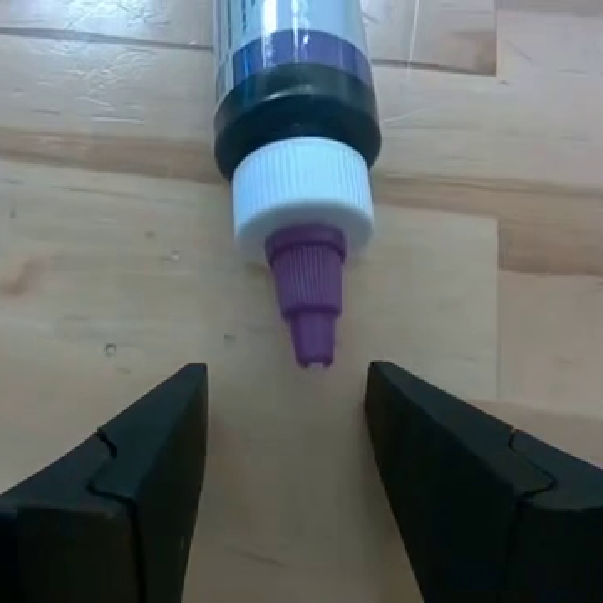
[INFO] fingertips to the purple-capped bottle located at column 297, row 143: 5 centimetres
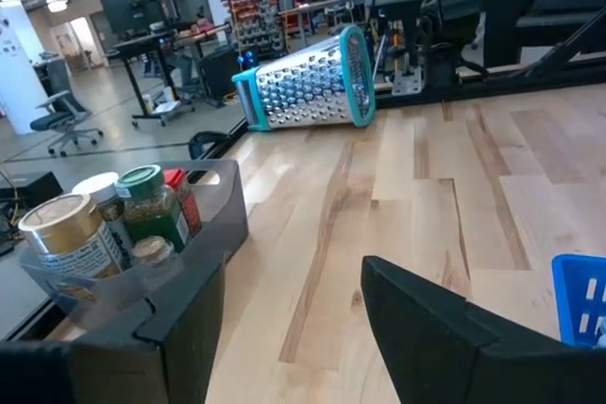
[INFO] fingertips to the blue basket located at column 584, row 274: 20 centimetres
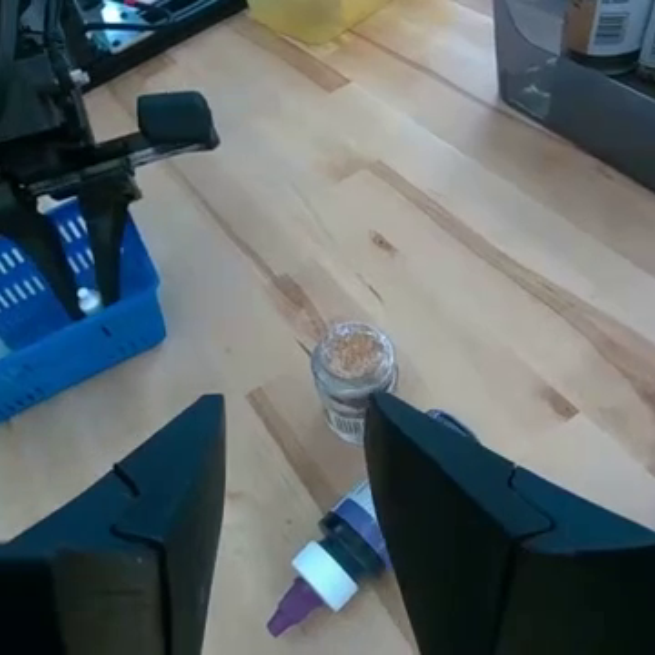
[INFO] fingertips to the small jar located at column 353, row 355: 16 centimetres
